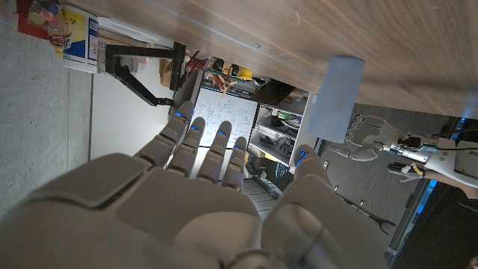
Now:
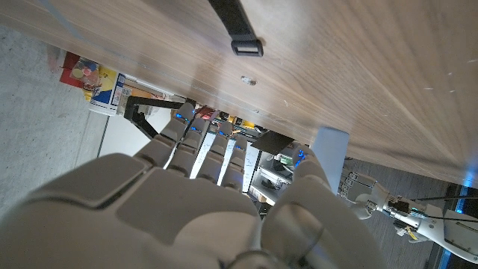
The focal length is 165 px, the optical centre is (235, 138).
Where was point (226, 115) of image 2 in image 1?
[221, 64]
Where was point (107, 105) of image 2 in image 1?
[85, 60]
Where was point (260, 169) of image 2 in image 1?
[258, 126]
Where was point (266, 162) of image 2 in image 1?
[264, 119]
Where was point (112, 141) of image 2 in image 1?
[102, 106]
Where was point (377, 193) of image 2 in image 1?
[386, 133]
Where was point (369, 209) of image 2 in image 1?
[375, 150]
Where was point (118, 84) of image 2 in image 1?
[91, 33]
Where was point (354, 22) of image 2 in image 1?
out of view
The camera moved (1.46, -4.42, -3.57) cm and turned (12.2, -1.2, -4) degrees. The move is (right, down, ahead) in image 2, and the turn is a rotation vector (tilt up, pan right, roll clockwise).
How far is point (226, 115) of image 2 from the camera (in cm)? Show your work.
Same point in image 1: (221, 64)
Lens distortion: small, but non-square pixels can throw off triangulation
Depth ≈ 101.4 cm
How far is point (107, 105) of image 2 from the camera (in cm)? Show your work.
Same point in image 1: (85, 60)
Lens distortion: small, but non-square pixels can throw off triangulation
Depth ≈ 77.2 cm
